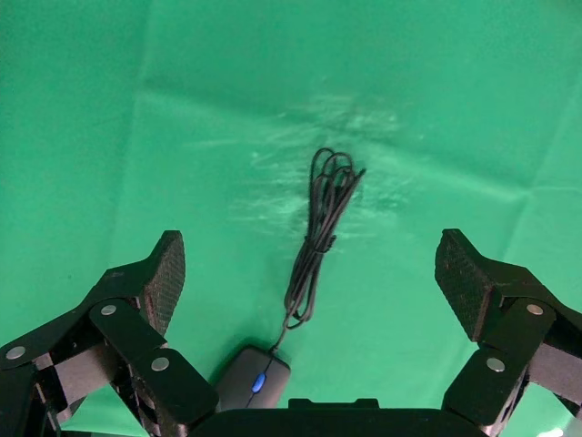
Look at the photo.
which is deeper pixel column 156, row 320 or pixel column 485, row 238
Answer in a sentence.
Of the two, pixel column 156, row 320 and pixel column 485, row 238, the farther is pixel column 485, row 238.
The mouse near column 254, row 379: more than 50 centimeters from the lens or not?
no
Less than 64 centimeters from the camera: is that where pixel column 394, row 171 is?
yes
